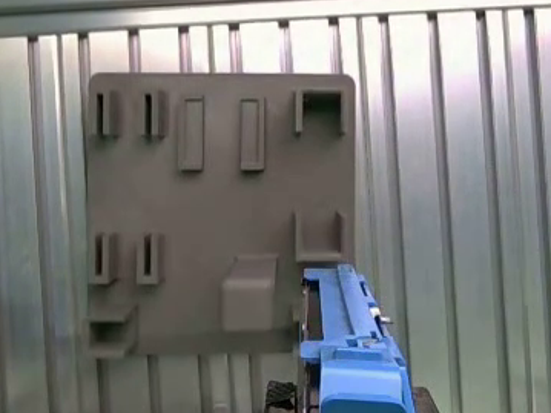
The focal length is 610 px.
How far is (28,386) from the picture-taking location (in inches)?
19.58

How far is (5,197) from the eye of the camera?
0.49 meters

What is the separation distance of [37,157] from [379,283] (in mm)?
287

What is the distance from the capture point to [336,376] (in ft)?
0.42

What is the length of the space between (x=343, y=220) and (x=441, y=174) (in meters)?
0.09

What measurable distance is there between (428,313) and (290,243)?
0.412 feet

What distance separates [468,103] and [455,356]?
0.668 ft

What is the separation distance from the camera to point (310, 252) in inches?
17.73

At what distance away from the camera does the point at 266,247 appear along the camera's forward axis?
1.558ft

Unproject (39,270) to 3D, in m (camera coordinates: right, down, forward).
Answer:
(-0.184, 0.049, 0.490)

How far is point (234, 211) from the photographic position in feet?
1.55

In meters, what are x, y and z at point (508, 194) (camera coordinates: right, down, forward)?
(0.188, -0.010, 0.479)

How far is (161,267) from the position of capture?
474mm

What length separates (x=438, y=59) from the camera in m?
0.47

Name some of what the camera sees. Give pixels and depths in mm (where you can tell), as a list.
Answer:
- grey holder plate (223, 209): 472 mm
- disk (344, 315)
